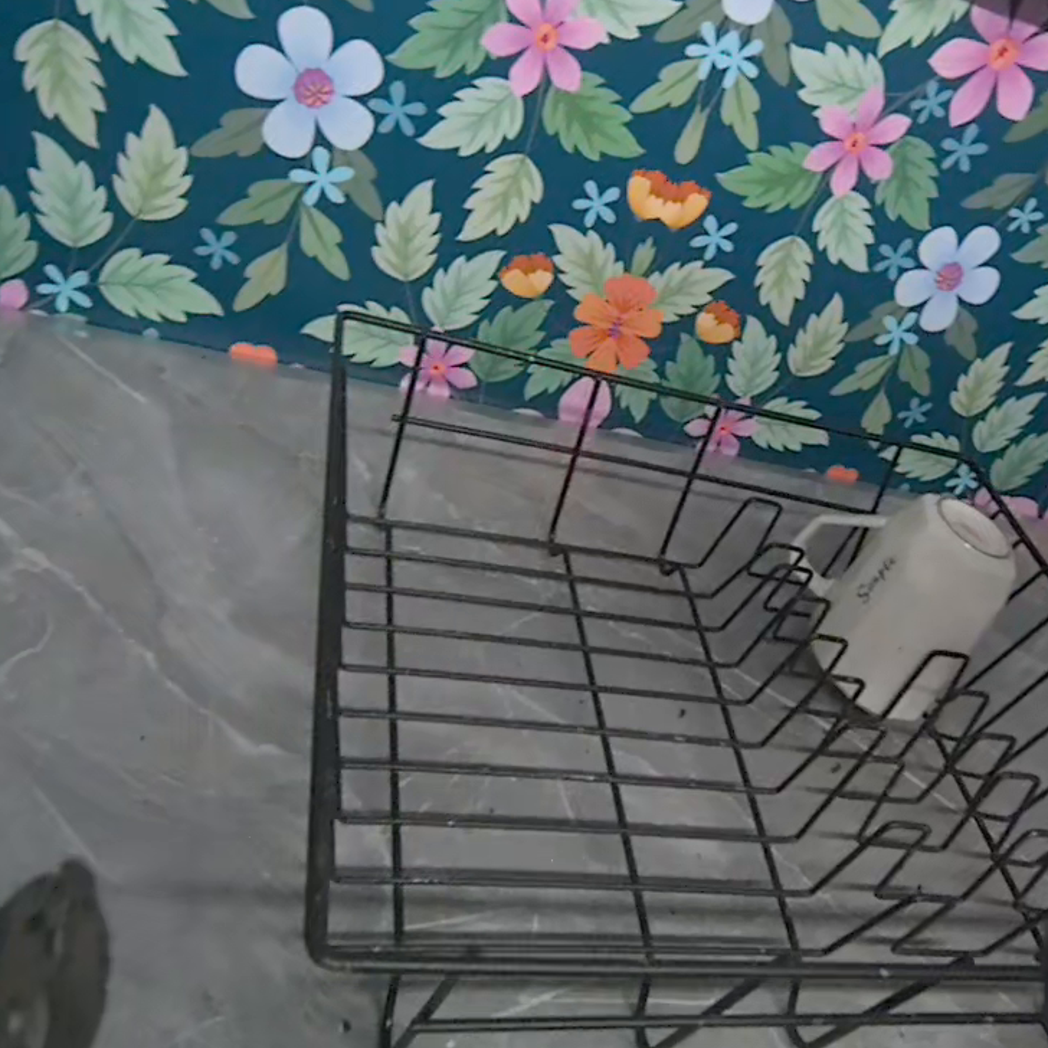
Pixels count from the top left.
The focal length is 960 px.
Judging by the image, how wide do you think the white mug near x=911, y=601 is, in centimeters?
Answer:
11.2
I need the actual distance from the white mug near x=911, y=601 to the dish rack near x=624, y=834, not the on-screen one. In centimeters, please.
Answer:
20.1
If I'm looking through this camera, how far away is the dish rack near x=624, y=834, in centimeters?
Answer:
46.6
